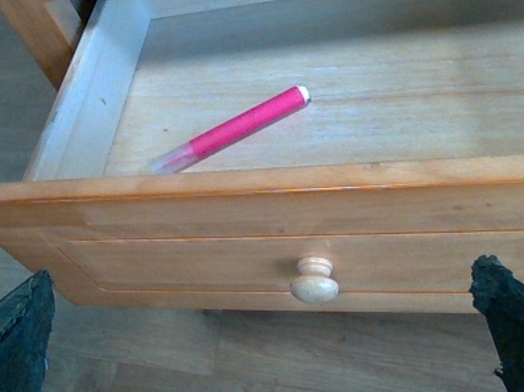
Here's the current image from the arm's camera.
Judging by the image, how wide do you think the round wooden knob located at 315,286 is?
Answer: Best guess: 19 mm.
